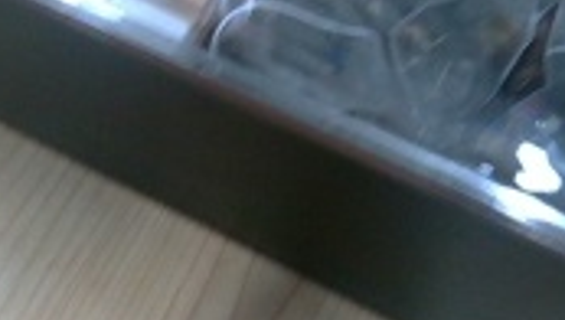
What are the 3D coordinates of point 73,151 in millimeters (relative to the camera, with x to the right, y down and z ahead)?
(-52, -2, 173)

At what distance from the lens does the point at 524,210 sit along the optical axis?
4.84 inches

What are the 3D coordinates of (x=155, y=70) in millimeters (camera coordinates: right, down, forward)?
(-23, -16, 125)

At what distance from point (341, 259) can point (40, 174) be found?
0.077 m

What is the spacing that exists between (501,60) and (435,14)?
1.7 centimetres

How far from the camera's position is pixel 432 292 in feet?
0.505

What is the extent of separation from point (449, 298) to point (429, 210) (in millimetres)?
34

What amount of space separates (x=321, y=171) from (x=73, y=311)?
71mm

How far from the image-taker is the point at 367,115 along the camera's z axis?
0.149 metres

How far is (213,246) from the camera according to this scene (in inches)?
6.93

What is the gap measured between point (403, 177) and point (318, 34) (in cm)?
3.9

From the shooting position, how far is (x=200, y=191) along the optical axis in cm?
16.0

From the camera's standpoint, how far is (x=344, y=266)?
16.1 centimetres

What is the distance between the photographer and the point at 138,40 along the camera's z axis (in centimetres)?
12.4

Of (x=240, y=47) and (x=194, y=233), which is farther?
(x=194, y=233)

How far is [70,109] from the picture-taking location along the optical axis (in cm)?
15.5

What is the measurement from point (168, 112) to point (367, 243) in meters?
0.047

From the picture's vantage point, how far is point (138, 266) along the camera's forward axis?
0.170m

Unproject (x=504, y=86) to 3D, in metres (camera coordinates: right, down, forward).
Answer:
(0.047, -0.016, 0.158)
